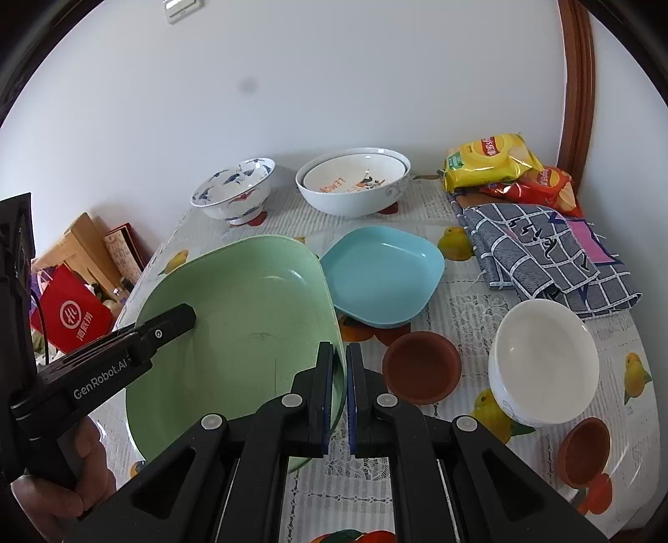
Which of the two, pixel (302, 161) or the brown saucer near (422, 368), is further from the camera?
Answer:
The more distant is pixel (302, 161).
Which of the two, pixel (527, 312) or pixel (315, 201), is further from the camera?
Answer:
The more distant is pixel (315, 201).
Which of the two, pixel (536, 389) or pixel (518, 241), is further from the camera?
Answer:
The more distant is pixel (518, 241).
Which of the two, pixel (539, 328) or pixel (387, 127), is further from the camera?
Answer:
The more distant is pixel (387, 127).
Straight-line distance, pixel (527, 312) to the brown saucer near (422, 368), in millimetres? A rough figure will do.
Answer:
117 mm
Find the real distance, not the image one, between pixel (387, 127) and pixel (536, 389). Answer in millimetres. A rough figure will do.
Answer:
Just about 503 mm.
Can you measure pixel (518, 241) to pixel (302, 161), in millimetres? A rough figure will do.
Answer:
I'd say 446 mm.
